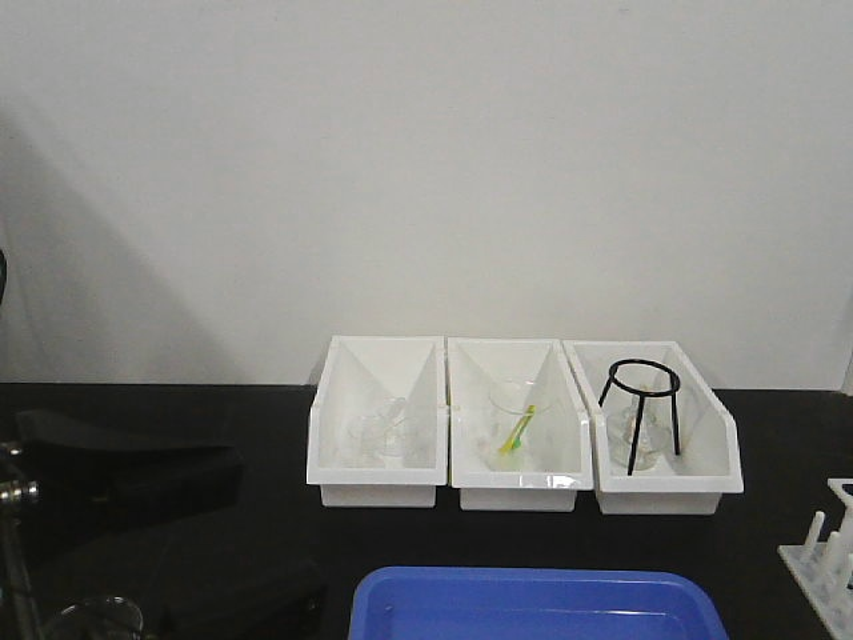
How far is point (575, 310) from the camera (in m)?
0.943
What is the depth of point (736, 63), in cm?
81.0
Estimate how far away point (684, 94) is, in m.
0.827
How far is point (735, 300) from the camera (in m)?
0.944
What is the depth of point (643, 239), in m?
0.906
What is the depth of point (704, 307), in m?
0.948
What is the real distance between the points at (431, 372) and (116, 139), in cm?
51.8
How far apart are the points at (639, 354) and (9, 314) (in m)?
0.897
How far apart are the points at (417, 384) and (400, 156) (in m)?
0.312
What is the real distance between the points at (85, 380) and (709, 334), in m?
0.941
